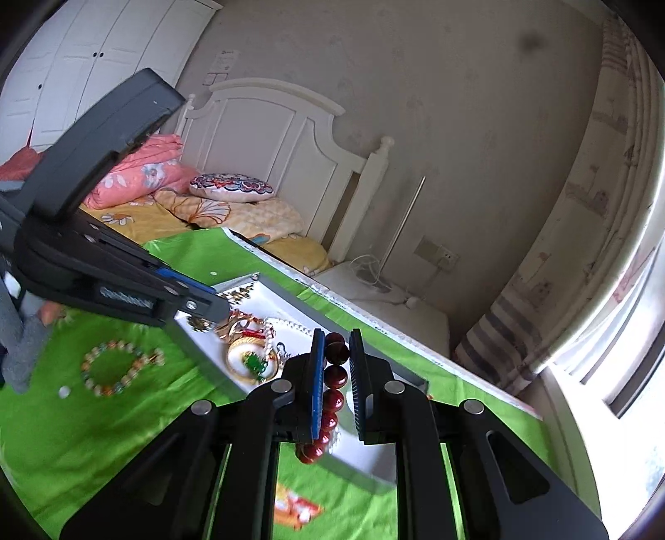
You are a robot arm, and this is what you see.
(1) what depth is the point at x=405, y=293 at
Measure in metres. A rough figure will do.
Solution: Around 1.03m
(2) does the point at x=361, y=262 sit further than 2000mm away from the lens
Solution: No
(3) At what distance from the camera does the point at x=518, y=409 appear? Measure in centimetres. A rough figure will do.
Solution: Around 35cm
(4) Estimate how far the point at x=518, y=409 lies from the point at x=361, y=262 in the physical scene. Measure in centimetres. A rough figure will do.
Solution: Around 82cm
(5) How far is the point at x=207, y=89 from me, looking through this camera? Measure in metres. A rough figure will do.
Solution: Around 1.29m
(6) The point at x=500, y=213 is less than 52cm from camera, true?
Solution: No
